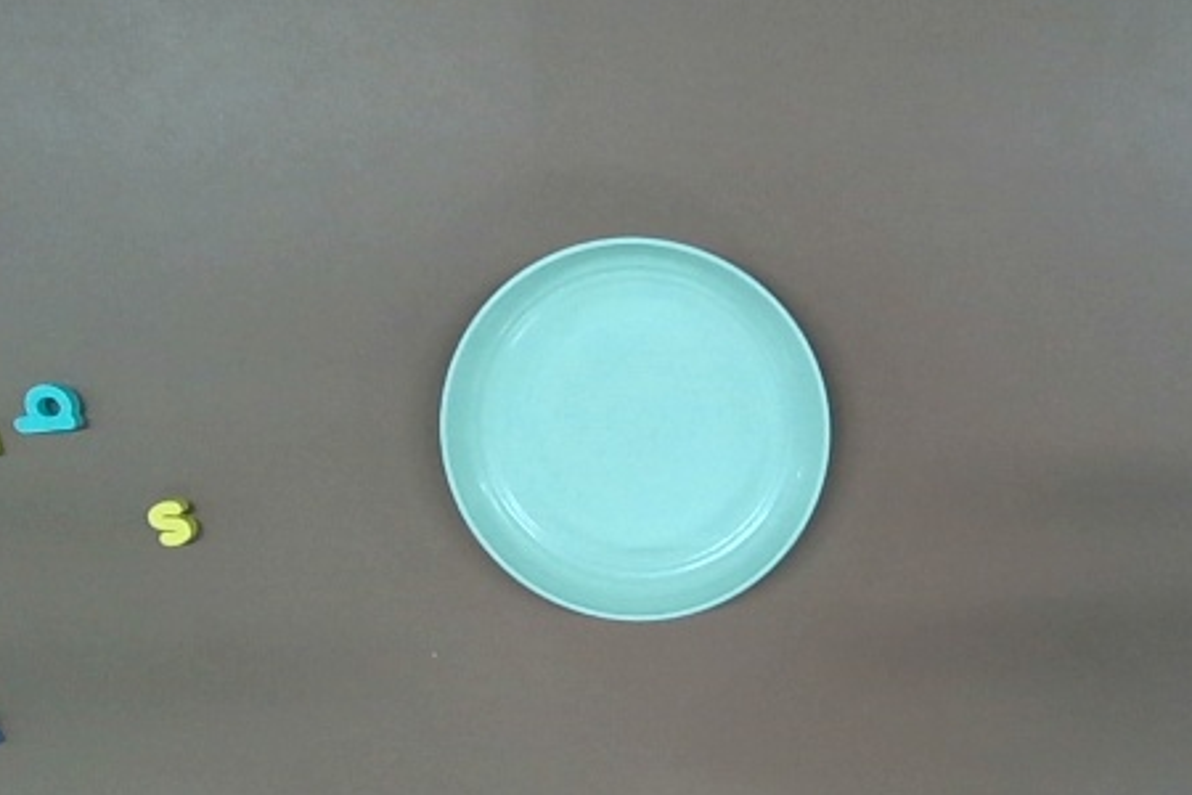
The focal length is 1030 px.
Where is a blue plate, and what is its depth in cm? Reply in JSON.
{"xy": [637, 401], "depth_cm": 53.8}
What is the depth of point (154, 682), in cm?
58.3
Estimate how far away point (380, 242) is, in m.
0.521
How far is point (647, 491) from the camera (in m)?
0.552
